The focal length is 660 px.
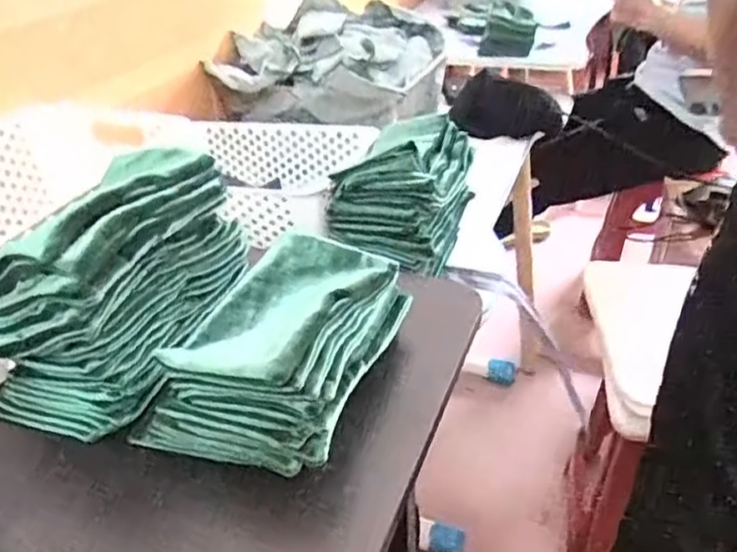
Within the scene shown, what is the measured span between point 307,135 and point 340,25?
249 mm

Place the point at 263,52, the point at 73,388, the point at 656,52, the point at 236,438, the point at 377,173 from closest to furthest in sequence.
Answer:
the point at 236,438 < the point at 73,388 < the point at 377,173 < the point at 263,52 < the point at 656,52

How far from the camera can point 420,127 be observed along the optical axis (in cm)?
74.7

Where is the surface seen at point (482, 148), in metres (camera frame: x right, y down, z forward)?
(0.203, -0.228, 1.187)

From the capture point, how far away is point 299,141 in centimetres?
90.4

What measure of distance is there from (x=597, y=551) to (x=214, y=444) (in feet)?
2.995

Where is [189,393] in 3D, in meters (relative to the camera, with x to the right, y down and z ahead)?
(-0.112, 0.073, 0.409)

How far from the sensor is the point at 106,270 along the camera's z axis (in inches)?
15.88

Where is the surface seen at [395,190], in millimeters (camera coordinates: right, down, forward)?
(27, -87, 678)

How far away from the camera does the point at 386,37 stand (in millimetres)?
1027

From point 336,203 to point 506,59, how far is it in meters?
0.735

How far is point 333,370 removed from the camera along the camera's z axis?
0.411 m

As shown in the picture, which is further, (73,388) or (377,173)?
(377,173)

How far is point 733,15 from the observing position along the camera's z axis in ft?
1.640

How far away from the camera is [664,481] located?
0.779m

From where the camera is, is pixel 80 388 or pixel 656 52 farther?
pixel 656 52

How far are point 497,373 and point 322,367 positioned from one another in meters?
1.244

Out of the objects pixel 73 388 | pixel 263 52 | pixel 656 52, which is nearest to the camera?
pixel 73 388

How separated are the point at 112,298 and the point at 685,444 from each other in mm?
647

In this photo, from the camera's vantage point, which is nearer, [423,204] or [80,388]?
[80,388]

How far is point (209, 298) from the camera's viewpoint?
0.517m

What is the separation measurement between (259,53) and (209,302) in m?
0.652

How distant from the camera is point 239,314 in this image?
17.89 inches
